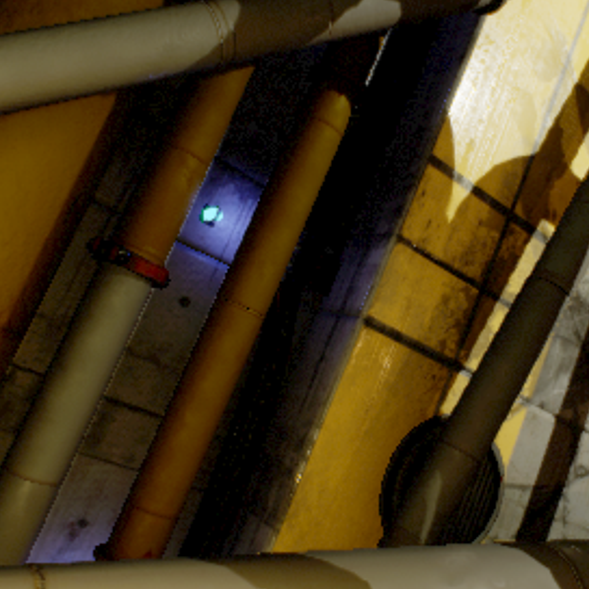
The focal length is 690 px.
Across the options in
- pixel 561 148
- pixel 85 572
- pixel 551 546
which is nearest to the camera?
pixel 85 572

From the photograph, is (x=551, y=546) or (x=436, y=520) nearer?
(x=551, y=546)

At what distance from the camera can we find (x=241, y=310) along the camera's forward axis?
128 inches

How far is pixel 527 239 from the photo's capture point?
13.1 feet

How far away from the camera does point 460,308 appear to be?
3.79m

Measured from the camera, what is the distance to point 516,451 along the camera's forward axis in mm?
4034

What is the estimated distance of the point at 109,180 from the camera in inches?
133

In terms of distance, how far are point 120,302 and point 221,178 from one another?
945 millimetres

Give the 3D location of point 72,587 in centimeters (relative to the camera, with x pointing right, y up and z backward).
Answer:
(-58, -78, -189)

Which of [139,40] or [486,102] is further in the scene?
[486,102]

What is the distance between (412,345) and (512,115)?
1459 mm

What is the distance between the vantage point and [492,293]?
3.89 metres

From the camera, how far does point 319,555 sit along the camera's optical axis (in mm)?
2338

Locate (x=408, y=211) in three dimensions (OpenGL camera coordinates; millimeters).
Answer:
(609, 437, -3597)

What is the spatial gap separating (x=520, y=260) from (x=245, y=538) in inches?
85.6

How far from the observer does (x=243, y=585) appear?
6.81 ft

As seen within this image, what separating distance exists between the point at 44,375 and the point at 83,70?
4.16ft

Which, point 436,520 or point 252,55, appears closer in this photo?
point 252,55

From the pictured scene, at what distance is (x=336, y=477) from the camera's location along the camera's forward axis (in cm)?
348

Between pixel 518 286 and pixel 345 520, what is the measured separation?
5.46 feet

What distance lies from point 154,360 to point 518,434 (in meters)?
2.16

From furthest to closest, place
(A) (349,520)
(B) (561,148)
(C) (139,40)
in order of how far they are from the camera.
(B) (561,148) > (A) (349,520) > (C) (139,40)

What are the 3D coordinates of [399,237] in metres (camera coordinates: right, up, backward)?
(0.56, 0.30, -3.58)
